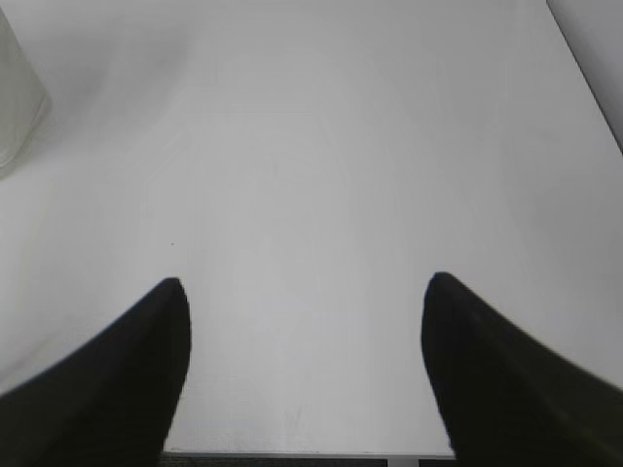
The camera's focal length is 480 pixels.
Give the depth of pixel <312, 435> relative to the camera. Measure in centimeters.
roughly 26.4 cm
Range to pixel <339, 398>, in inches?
roughly 10.8 in
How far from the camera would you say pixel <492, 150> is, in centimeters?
roughly 38.5 cm
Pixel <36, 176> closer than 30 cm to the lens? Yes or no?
no
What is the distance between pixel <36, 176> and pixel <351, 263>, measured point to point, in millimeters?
roughly 259 mm
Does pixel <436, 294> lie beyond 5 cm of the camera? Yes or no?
yes
